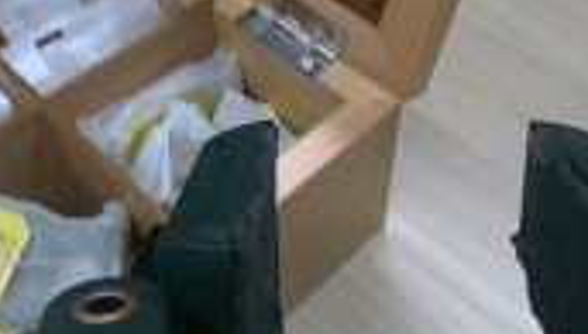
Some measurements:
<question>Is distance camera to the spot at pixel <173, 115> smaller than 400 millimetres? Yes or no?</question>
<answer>yes</answer>
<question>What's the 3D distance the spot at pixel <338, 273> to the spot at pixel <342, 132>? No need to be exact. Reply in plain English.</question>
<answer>The distance from the spot at pixel <338, 273> to the spot at pixel <342, 132> is 76 millimetres.</answer>
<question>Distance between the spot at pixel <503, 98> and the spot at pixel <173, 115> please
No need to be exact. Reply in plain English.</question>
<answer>The direct distance between the spot at pixel <503, 98> and the spot at pixel <173, 115> works out to 168 millimetres.</answer>
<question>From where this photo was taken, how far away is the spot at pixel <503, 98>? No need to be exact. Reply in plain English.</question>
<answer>The spot at pixel <503, 98> lies at roughly 336 millimetres from the camera.</answer>
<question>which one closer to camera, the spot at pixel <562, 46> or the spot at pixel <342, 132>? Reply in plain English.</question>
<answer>Between the spot at pixel <562, 46> and the spot at pixel <342, 132>, the one closer to the camera is the spot at pixel <342, 132>.</answer>
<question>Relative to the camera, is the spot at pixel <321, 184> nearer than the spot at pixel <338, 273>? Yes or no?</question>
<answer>yes</answer>
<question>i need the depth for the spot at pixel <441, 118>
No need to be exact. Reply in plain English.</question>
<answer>From where the picture was taken, the spot at pixel <441, 118> is about 329 millimetres away.</answer>
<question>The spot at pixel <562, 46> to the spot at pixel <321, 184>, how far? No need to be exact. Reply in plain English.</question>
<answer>The segment joining the spot at pixel <562, 46> and the spot at pixel <321, 184> has a length of 187 millimetres.</answer>
